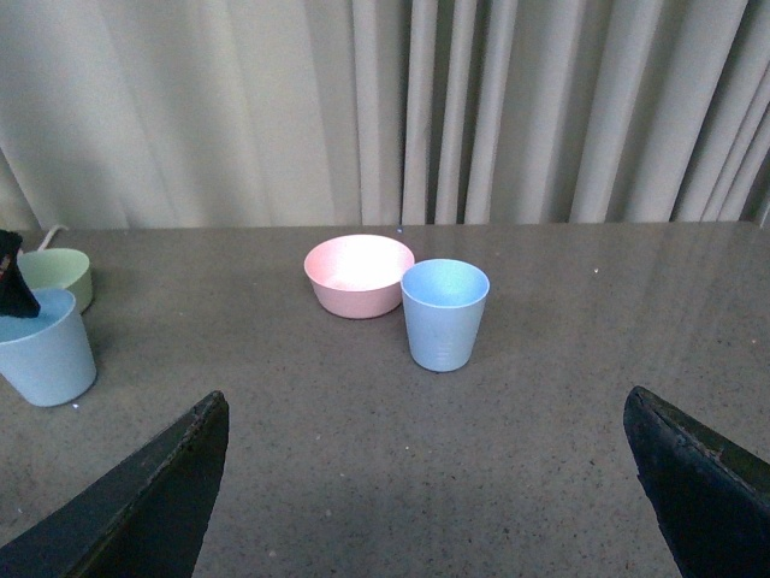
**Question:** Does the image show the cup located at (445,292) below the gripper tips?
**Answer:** no

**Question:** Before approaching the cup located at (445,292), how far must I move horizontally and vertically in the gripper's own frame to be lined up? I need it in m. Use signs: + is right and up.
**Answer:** 0.049, -0.158

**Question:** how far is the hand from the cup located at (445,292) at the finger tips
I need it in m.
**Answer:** 0.363

